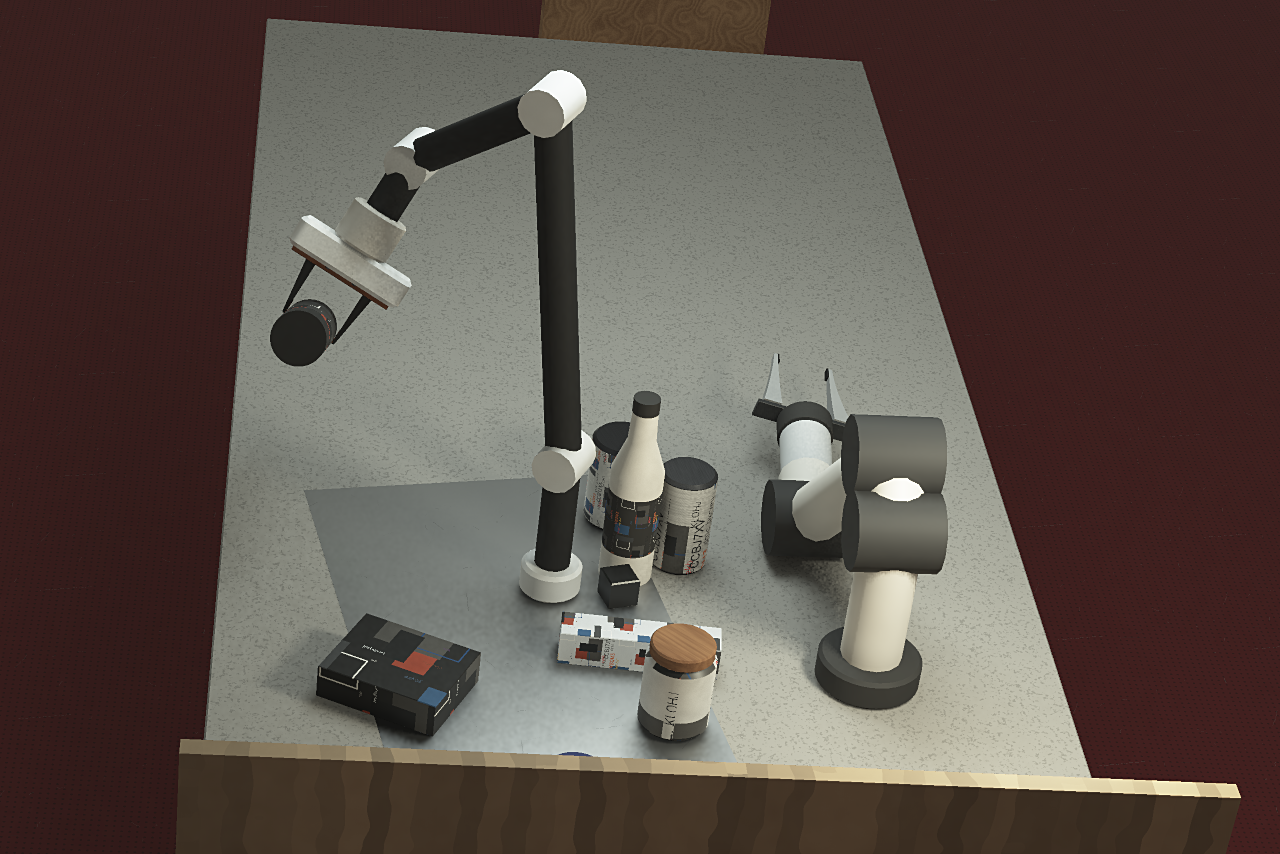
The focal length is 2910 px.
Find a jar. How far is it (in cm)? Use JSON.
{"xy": [677, 682], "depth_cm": 298.1}
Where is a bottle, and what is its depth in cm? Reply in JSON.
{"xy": [635, 493], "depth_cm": 318.9}
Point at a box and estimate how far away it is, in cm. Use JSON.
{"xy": [398, 674], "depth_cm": 300.7}
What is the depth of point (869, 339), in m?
3.80
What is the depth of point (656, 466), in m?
3.19
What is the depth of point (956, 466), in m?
3.55
